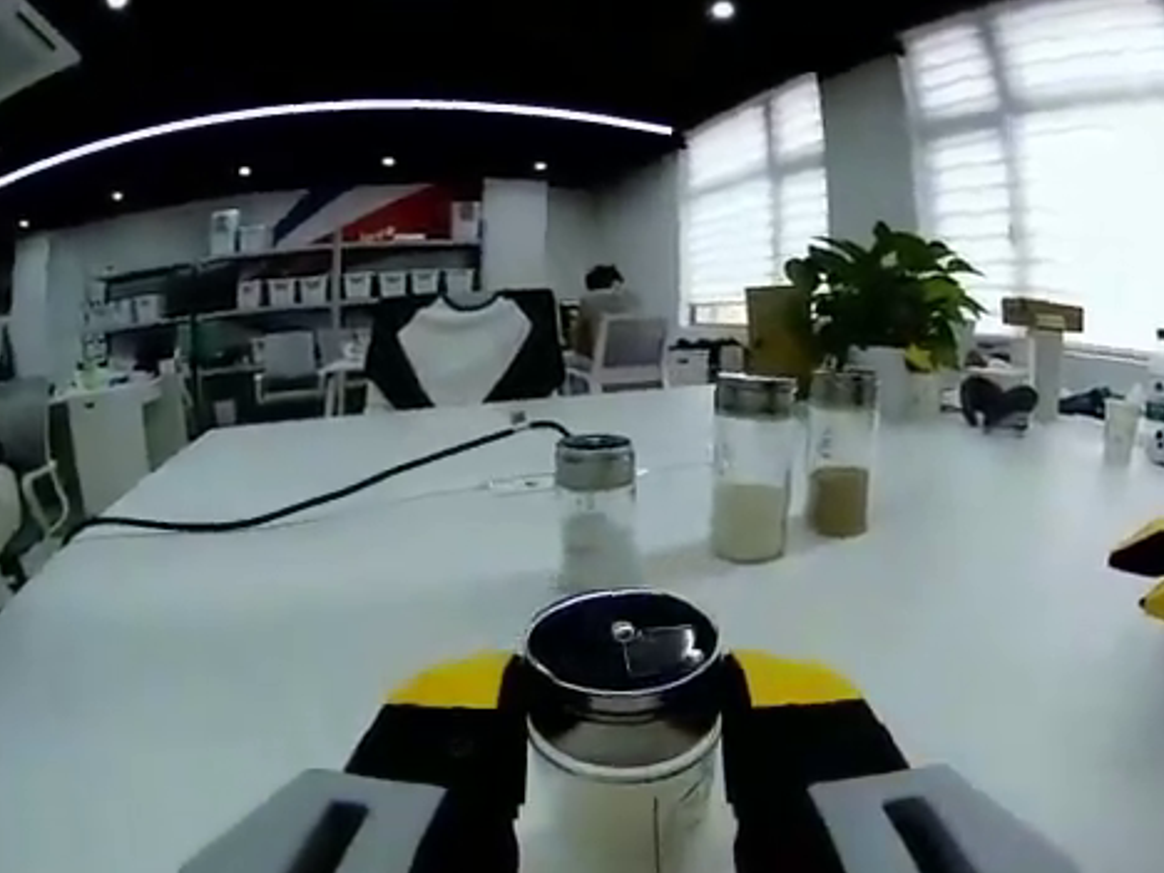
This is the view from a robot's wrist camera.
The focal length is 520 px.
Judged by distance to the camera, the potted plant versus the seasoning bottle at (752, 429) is farther.
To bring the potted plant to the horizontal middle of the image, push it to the left.
